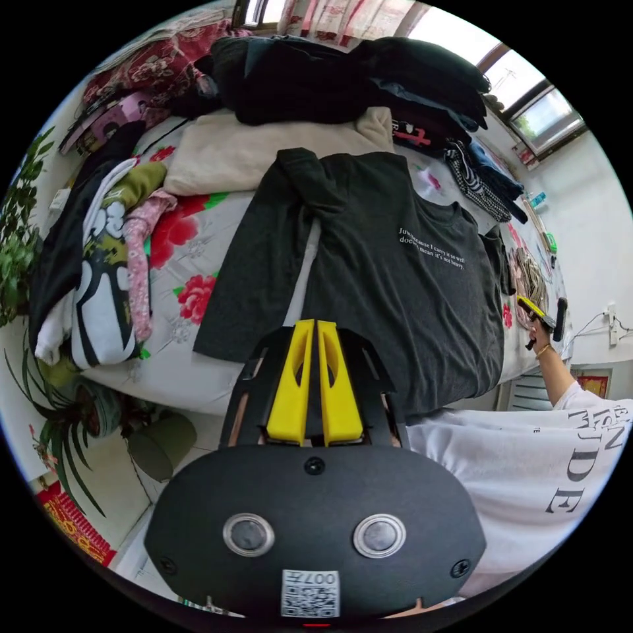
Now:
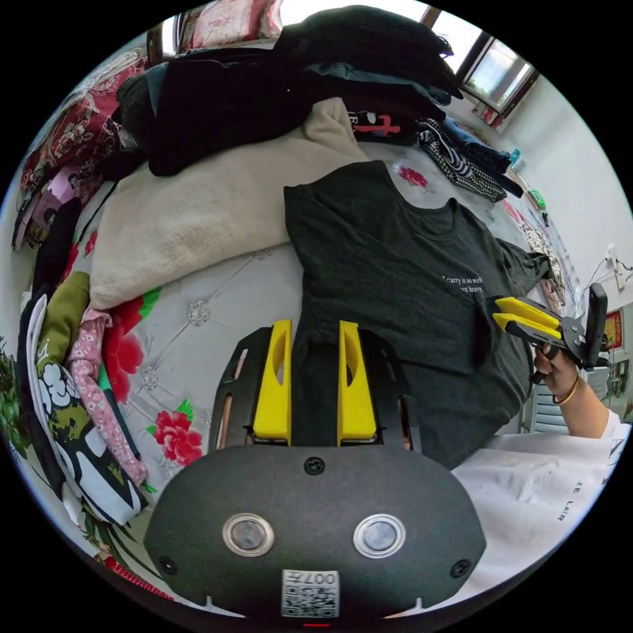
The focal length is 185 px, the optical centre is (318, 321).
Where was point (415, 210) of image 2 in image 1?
[421, 199]
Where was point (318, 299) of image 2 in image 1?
[341, 224]
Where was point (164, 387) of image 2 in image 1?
[208, 257]
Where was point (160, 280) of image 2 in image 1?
[232, 187]
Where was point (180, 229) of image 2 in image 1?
[257, 160]
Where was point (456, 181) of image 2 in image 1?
[466, 194]
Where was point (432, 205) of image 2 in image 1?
[437, 201]
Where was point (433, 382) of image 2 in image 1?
[412, 308]
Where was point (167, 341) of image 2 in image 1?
[223, 226]
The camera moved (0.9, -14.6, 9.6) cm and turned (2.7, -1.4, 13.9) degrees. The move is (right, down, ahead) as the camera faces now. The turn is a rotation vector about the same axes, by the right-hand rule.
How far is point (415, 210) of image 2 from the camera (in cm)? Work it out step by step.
In image 1: (421, 199)
Lens distortion: too large to triangulate
Estimated depth ~ 31.1 cm
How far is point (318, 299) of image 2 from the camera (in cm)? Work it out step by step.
In image 1: (341, 224)
Lens distortion: too large to triangulate
Estimated depth ~ 23.5 cm
